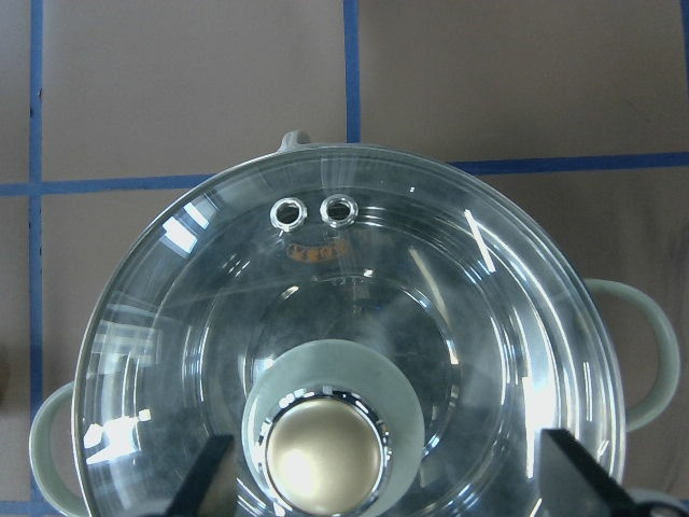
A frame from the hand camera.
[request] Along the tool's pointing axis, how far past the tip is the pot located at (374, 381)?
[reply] around 19 mm
